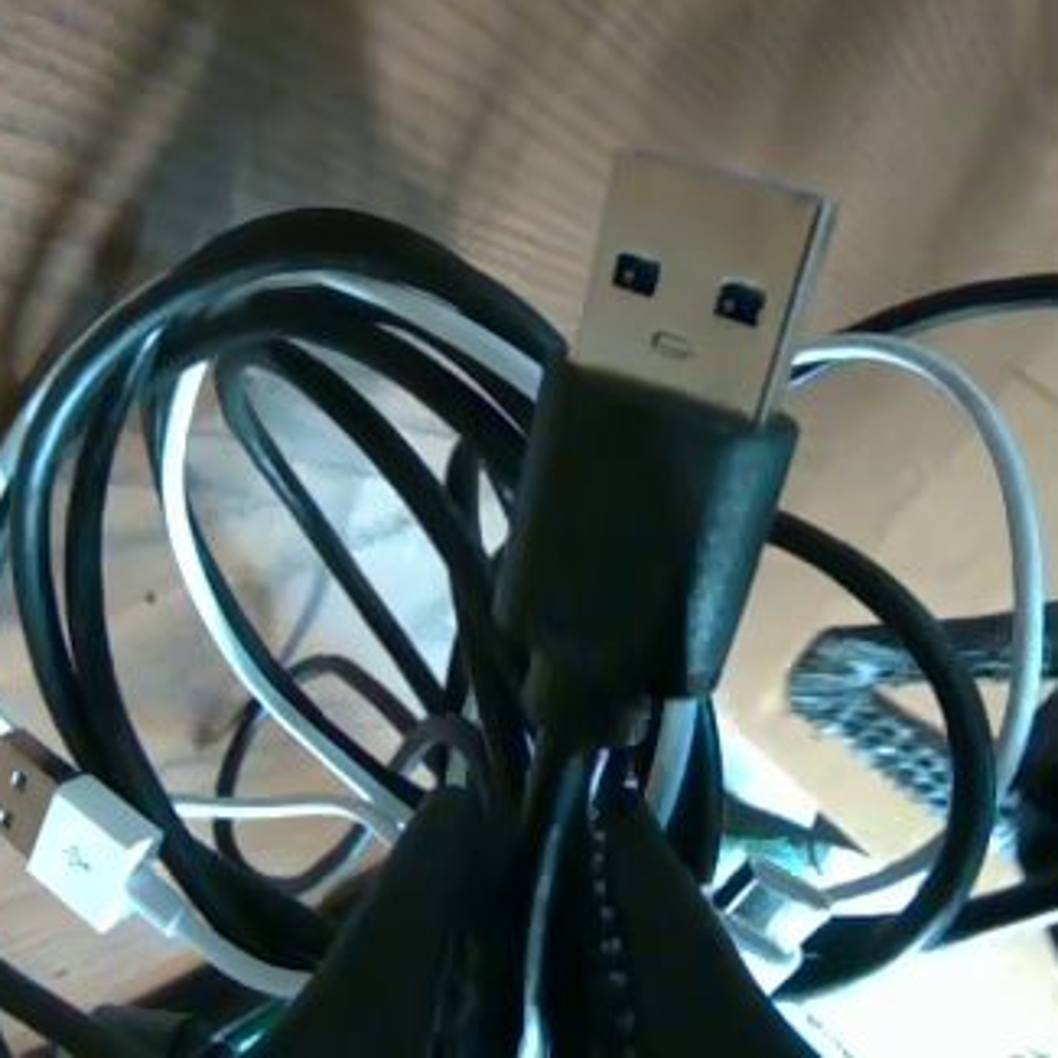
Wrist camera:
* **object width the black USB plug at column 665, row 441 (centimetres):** 2.3
